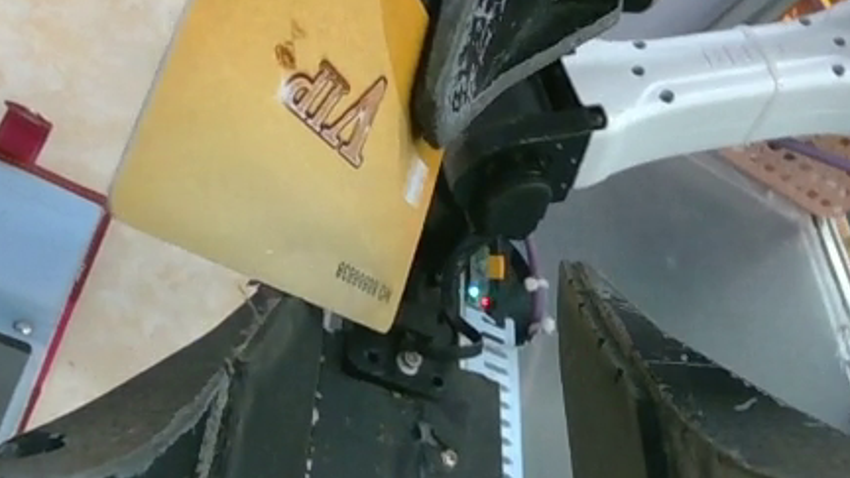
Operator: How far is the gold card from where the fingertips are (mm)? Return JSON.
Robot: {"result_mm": 48}
